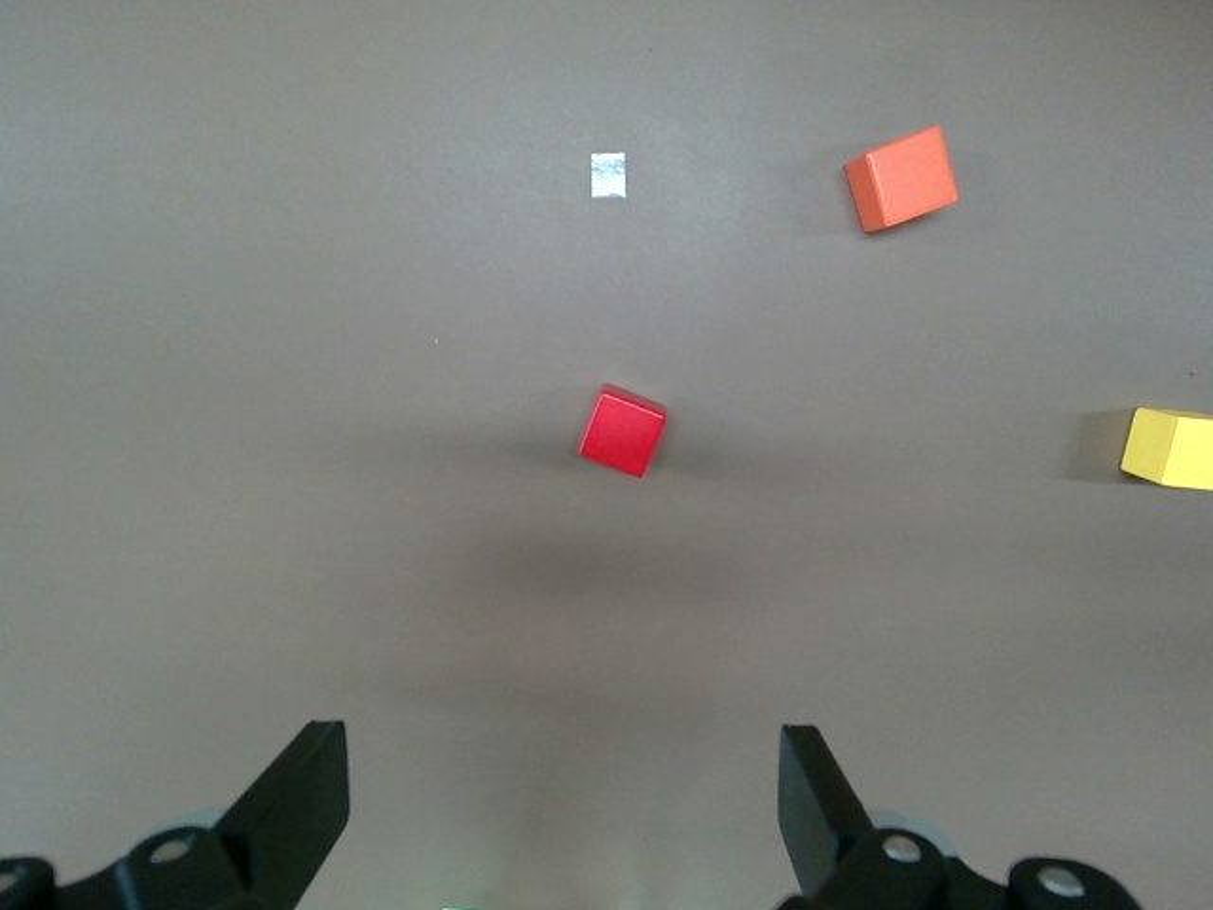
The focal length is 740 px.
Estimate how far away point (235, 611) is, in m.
0.604
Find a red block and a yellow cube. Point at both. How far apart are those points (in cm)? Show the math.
Red block: pixel (626, 427), depth ~ 51.3 cm
Yellow cube: pixel (1168, 450), depth ~ 51.5 cm
Gap in the image plane ~ 38.4 cm
Depth gap = 51.5 - 51.3 = 0.2 cm
Straight-line distance = sqrt(gap in the image plane**2 + depth gap**2) = sqrt(38.4**2 + 0.2**2) = 38.4 cm
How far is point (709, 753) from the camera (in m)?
0.623
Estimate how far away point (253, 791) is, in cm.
12.1
